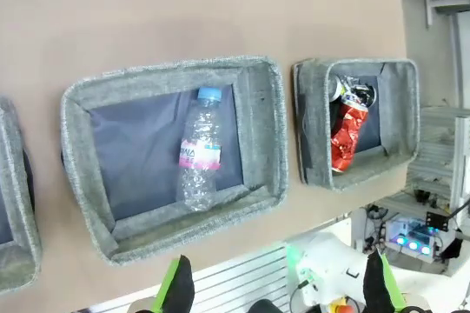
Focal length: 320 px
Give me the depth of the bottle at pixel column 200, row 149. In inches, please.
14.6
What is the Euclidean distance between the crushed red can at pixel column 350, row 103 and the bottle at pixel column 200, row 149? In inches, please.
8.8
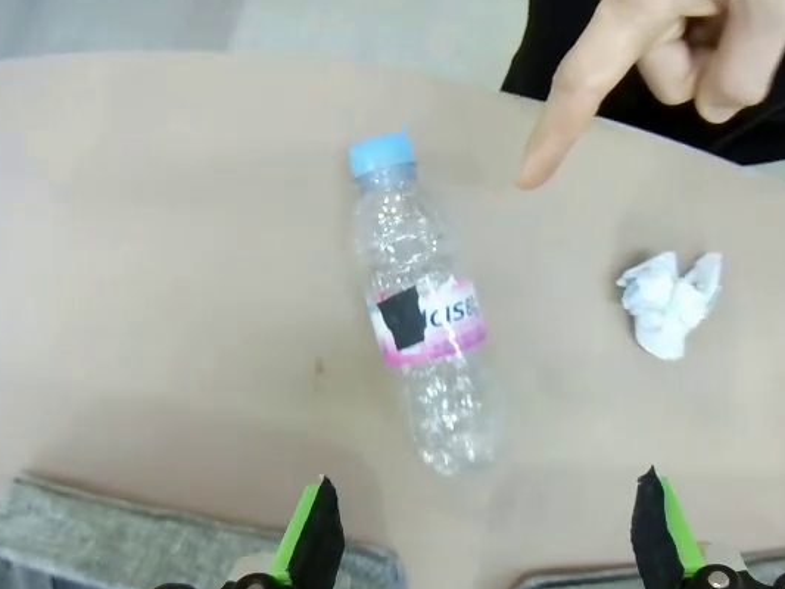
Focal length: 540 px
Give me the depth of the bottle at pixel column 427, row 323. In inches, please.
9.5
What is the Euclidean distance between the paper at pixel column 666, row 304 and the bottle at pixel column 427, row 323? In inches, please.
5.2
